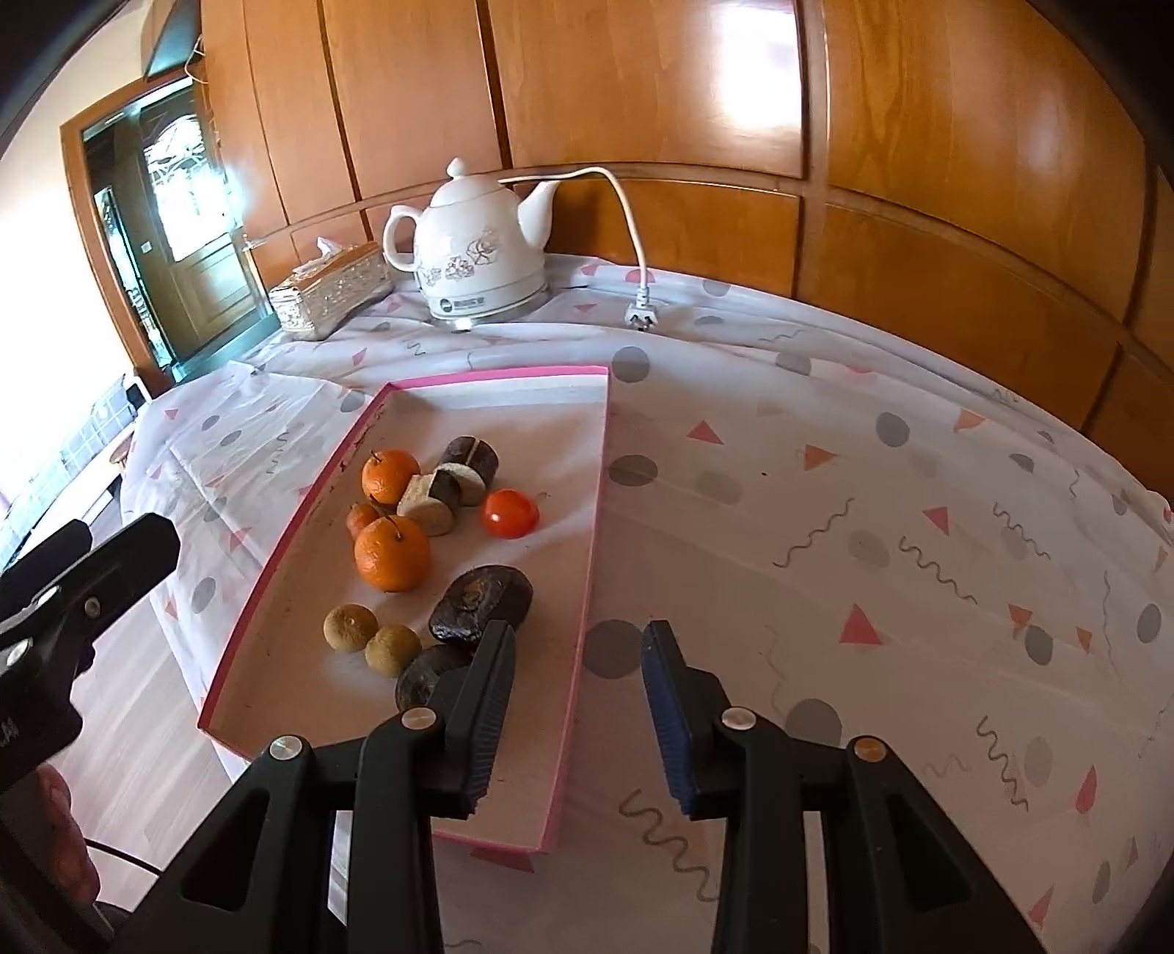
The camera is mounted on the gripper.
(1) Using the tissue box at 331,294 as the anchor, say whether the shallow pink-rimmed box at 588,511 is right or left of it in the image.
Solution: right
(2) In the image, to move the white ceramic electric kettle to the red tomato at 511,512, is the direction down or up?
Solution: down
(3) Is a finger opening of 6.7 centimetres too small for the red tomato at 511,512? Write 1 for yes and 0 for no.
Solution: 0
